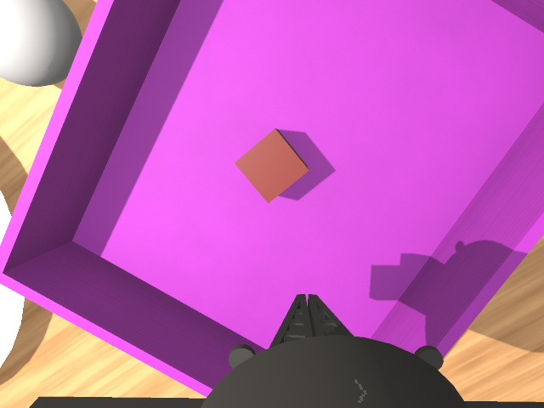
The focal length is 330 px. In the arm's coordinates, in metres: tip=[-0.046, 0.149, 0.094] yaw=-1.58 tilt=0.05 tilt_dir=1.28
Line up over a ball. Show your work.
Ball: at (37, 41)
Where the gripper would land: (302, 228)
Offset right in the picture ~ -0.138 m
Offset up in the picture ~ 0.110 m
Picture right, in the arm's axes = (cos(yaw), sin(yaw)) = (cos(-1.58), sin(-1.58)) = (-0.009, -1.000)
Picture up, in the arm's axes = (-sin(yaw), cos(yaw)) = (1.000, -0.009)
Move = offset right * picture right + offset up * picture up = -0.138 * (-0.009, -1.000) + 0.110 * (1.000, -0.009) = (0.111, 0.137) m
Goal = tip + move = (-0.046, 0.149) + (0.111, 0.137) = (0.065, 0.286) m
Distance to move = sqrt(0.111**2 + 0.137**2) = 0.176 m
Lined up before moving (within 0.02 m)? 0.176 >= 0.02, so no
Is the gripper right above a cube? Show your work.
Cube: at (272, 165)
Where the gripper would land: (302, 228)
Offset right in the picture ~ -0.018 m
Offset up in the picture ~ 0.045 m
Picture right, in the arm's axes = (cos(yaw), sin(yaw)) = (cos(-1.58), sin(-1.58)) = (-0.009, -1.000)
Picture up, in the arm's axes = (-sin(yaw), cos(yaw)) = (1.000, -0.009)
Move = offset right * picture right + offset up * picture up = -0.018 * (-0.009, -1.000) + 0.045 * (1.000, -0.009) = (0.045, 0.018) m
Goal = tip + move = (-0.046, 0.149) + (0.045, 0.018) = (-0.001, 0.167) m
Distance to move = sqrt(0.045**2 + 0.018**2) = 0.048 m
Lined up (within 0.02 m)? 0.048 >= 0.02, so no
